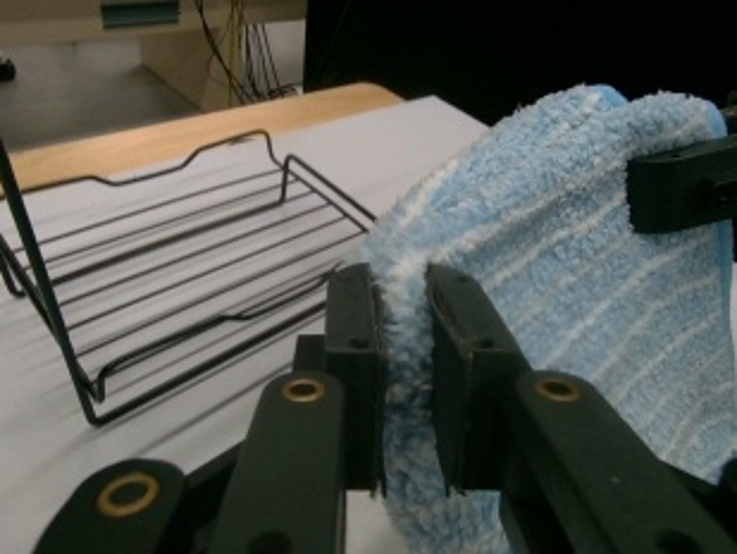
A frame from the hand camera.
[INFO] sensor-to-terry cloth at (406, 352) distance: 3.7 inches
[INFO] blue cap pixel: not in frame
